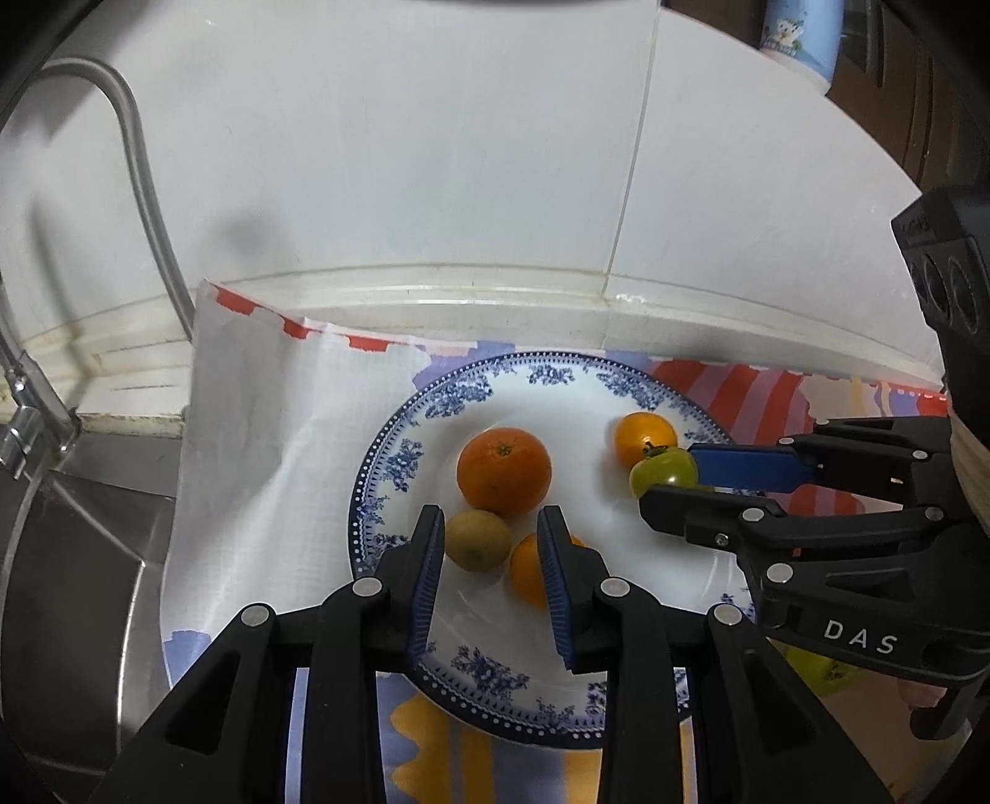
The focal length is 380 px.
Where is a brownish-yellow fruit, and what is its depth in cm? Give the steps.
Location: (477, 540)
Edge pixels: (478, 509), (478, 573)
Size in the image = 573 - 509 = 64 px
True size ≈ 2.6 cm
Distance = focal length · true size / size in the image = 380 · 2.6 / 64 = 15.4 cm
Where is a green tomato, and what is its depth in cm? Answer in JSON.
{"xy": [664, 471], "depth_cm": 13.9}
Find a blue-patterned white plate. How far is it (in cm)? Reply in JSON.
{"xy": [396, 469], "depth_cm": 17.9}
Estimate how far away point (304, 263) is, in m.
0.209
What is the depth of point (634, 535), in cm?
17.1
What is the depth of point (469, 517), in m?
0.147
